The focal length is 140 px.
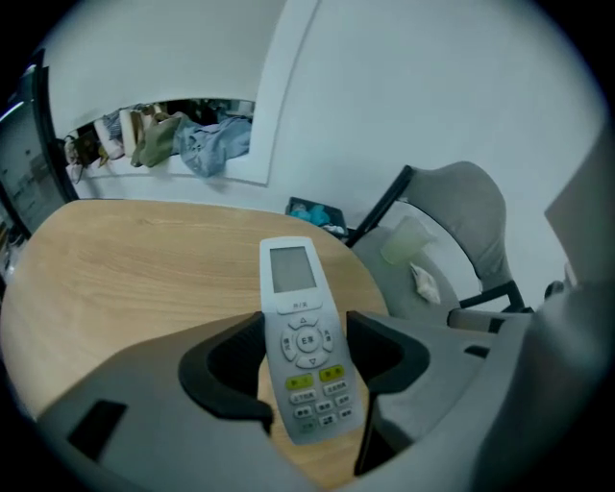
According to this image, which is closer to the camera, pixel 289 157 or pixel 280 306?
pixel 280 306

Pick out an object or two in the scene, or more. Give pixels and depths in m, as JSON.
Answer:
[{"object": "white remote control", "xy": [298, 331], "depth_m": 0.086}]

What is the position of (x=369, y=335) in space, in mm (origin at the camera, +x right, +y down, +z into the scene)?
(33, 49, 65)

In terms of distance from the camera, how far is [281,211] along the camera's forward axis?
791mm

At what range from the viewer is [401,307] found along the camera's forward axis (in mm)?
239

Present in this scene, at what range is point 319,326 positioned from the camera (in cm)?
8.9

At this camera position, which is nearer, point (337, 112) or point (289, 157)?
point (337, 112)

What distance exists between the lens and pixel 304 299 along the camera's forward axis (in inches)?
3.93

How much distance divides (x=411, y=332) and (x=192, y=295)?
22.2 cm

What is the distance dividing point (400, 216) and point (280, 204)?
2.600ft

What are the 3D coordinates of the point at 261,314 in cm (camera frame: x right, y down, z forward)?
(-3.0, 4.8, 8.8)

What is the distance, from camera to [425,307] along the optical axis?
0.26 m

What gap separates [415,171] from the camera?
0.31 metres

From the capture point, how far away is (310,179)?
655 millimetres

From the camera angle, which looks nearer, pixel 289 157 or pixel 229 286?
pixel 229 286

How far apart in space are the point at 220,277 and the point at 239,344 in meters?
0.15

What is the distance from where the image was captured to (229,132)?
51.8 cm

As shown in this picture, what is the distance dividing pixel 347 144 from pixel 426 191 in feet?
1.21
